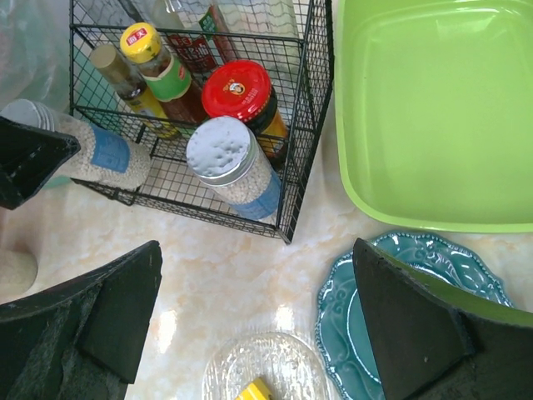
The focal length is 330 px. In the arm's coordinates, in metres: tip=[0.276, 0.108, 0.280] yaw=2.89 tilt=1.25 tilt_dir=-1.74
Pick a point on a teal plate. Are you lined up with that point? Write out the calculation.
Teal plate: at (343, 342)
Where the gripper would land, going straight down: (314, 297)
Offset right in the image ≈ 0.031 m
Offset up in the image ≈ -0.048 m
Image right, in the arm's axes = (cos(yaw), sin(yaw)) = (cos(2.89), sin(2.89)) = (-0.969, 0.249)
Image up, in the arm's axes = (-sin(yaw), cos(yaw)) = (-0.249, -0.969)
Move = offset right * image right + offset up * image up = 0.031 * (-0.969, 0.249) + (-0.048) * (-0.249, -0.969) = (-0.018, 0.054) m
Goal = tip + move = (0.276, 0.108) + (-0.018, 0.054) = (0.258, 0.162) m
Length of the move = sqrt((-0.018)^2 + 0.054^2) = 0.057 m
Lined up (within 0.02 m)? 0.057 >= 0.02, so no
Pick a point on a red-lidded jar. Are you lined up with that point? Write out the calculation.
Red-lidded jar: at (239, 92)
Where the gripper would land, going straight down: (314, 297)
Offset right in the image ≈ -0.041 m
Offset up in the image ≈ 0.165 m
Image right, in the arm's axes = (cos(yaw), sin(yaw)) = (cos(2.89), sin(2.89)) = (-0.969, 0.249)
Image up, in the arm's axes = (-sin(yaw), cos(yaw)) = (-0.249, -0.969)
Move = offset right * image right + offset up * image up = -0.041 * (-0.969, 0.249) + 0.165 * (-0.249, -0.969) = (-0.001, -0.170) m
Goal = tip + move = (0.276, 0.108) + (-0.001, -0.170) = (0.275, -0.062) m
Length of the move = sqrt((-0.001)^2 + (-0.170)^2) = 0.170 m
Lined up (within 0.02 m)? 0.170 >= 0.02, so no
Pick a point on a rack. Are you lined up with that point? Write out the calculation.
Rack: at (310, 93)
Where the gripper would land, going straight down: (314, 297)
Offset right in the image ≈ 0.019 m
Offset up in the image ≈ 0.191 m
Image right, in the arm's axes = (cos(yaw), sin(yaw)) = (cos(2.89), sin(2.89)) = (-0.969, 0.249)
Image up, in the arm's axes = (-sin(yaw), cos(yaw)) = (-0.249, -0.969)
Move = offset right * image right + offset up * image up = 0.019 * (-0.969, 0.249) + 0.191 * (-0.249, -0.969) = (-0.066, -0.180) m
Goal = tip + move = (0.276, 0.108) + (-0.066, -0.180) = (0.210, -0.072) m
Length of the move = sqrt((-0.066)^2 + (-0.180)^2) = 0.192 m
Lined up (within 0.02 m)? 0.192 >= 0.02, so no
